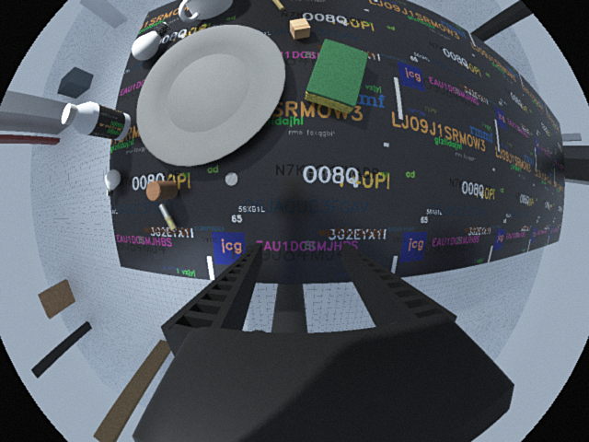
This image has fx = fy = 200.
camera to pixel column 102, row 186 distance pls
[millimeters] No need to be exact. Leave out the unit. 1121
How far is it from the sponge located at column 337, row 76 over to the plate located at column 210, row 94, in millimeters? No need to be exact. Leave out the unit. 181
what is distance between the coin located at column 231, row 179 and the cube located at column 299, row 29
[millimeters] No need to be exact. Leave out the unit. 253
Does the bottle located at column 102, row 123 lie beyond 80 millimetres of the camera? Yes or no? Yes.
Give me the depth of the cylinder located at column 161, row 191. [millimeters] No need to be exact. Leave out the unit. 215
depth from camera for the coin located at column 231, row 179
[millimeters] No need to be exact. Leave out the unit. 256
How far is it from the cylinder located at column 161, row 191 over to the battery located at column 167, row 217, in millimeters? No need to be exact. Leave out the unit. 56
How far into the scene is the battery located at column 167, row 217, counting from the camera, in millimeters? No need to be exact. Leave out the unit. 256
